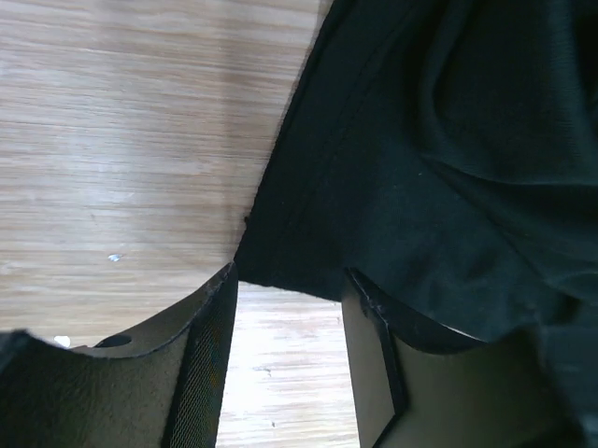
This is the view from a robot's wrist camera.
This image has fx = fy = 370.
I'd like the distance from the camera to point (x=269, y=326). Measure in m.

0.174 m from the camera.

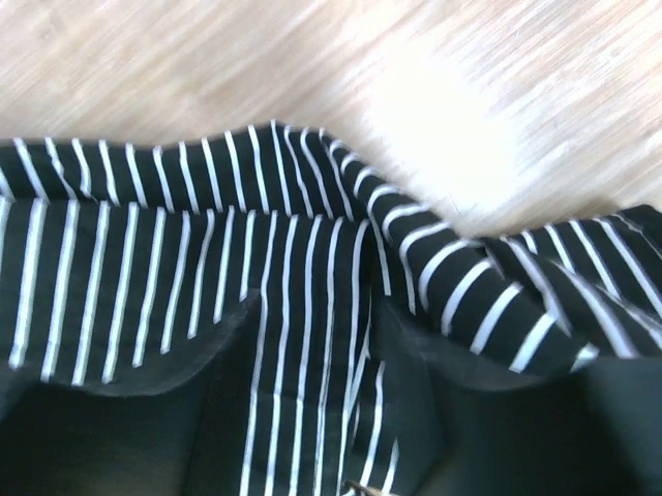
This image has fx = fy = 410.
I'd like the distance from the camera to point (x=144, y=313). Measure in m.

0.163 m from the camera.

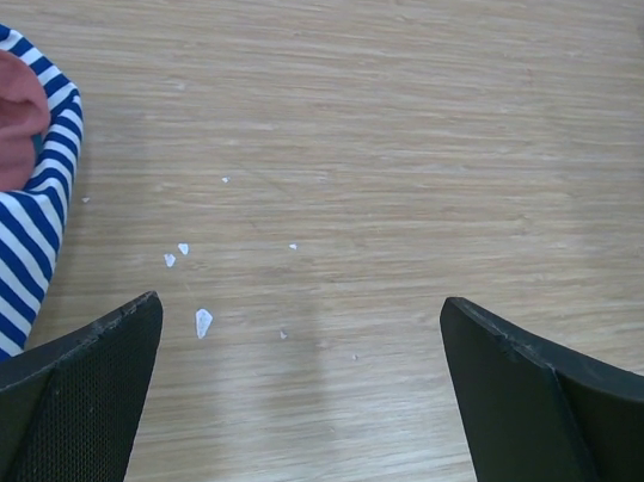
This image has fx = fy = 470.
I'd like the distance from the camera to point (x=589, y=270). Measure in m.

0.344 m from the camera.

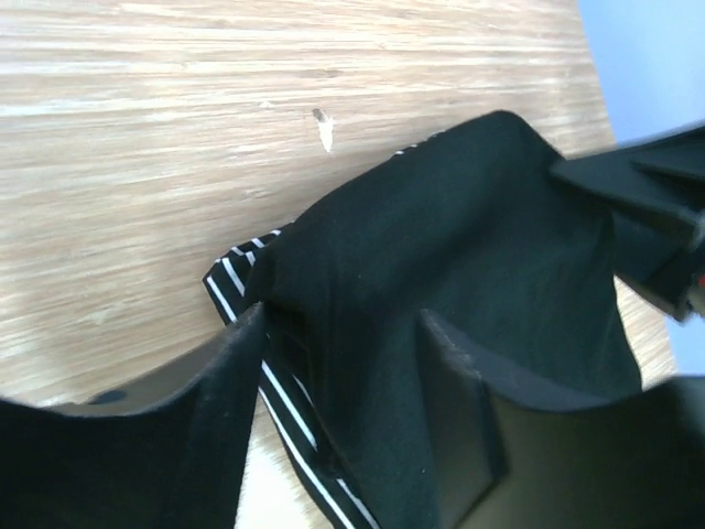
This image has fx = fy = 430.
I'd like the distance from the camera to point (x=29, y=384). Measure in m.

0.164 m from the camera.

